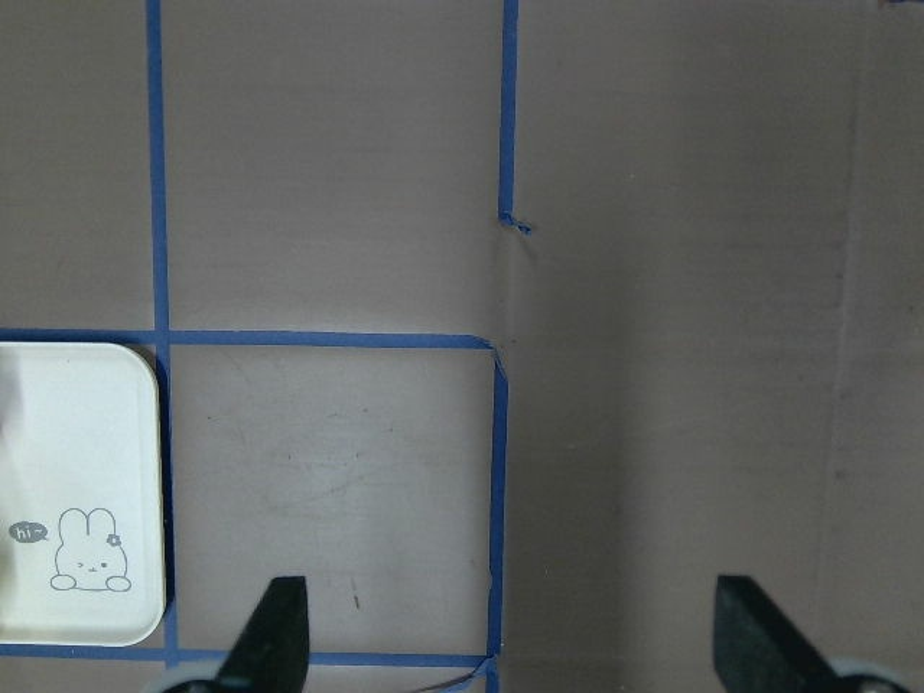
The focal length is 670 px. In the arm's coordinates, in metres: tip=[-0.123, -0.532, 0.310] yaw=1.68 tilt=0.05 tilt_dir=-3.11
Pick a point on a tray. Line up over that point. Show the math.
Tray: pixel (81, 540)
Spot straight below the gripper: (485, 403)
Offset right in the image ≈ -0.296 m
Offset up in the image ≈ -0.096 m
Image right, in the arm's axes = (cos(yaw), sin(yaw)) = (cos(1.68), sin(1.68)) = (-0.109, 0.994)
Image up, in the arm's axes = (-sin(yaw), cos(yaw)) = (-0.994, -0.109)
Move = offset right × image right + offset up × image up = -0.296 × (-0.109, 0.994) + (-0.096) × (-0.994, -0.109) = (0.128, -0.284) m
Goal = tip + move = (-0.123, -0.532) + (0.128, -0.284) = (0.005, -0.816) m
Length of the move = √(0.128² + (-0.284)²) = 0.312 m
Already lined up (within 0.02 m)? 0.312 ≥ 0.02, so no
